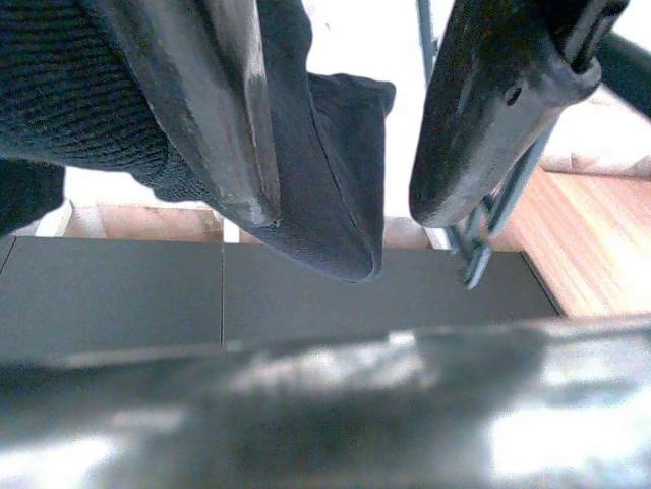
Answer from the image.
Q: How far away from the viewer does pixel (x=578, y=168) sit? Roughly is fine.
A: The camera is 1110 millimetres from pixel (x=578, y=168).
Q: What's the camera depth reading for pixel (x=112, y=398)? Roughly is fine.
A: Looks like 79 millimetres.
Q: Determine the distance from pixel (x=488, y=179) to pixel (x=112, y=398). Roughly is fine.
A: roughly 85 millimetres
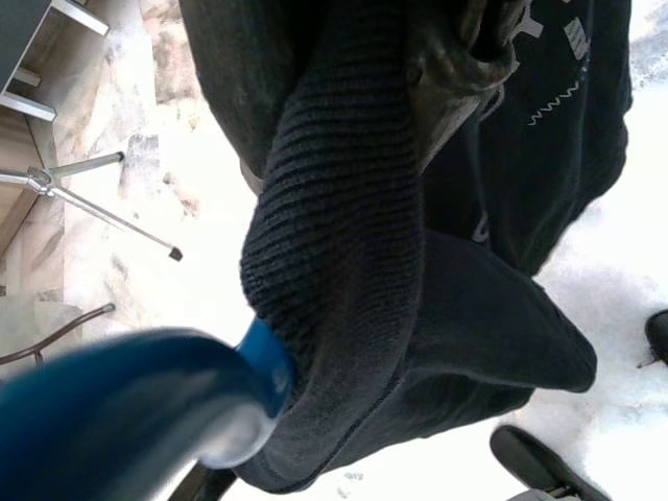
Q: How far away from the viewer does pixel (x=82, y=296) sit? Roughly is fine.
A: The camera is 1290 millimetres from pixel (x=82, y=296).
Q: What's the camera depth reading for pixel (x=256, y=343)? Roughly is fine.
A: Looks like 78 millimetres.
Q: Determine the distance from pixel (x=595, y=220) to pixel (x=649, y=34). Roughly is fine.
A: roughly 290 millimetres
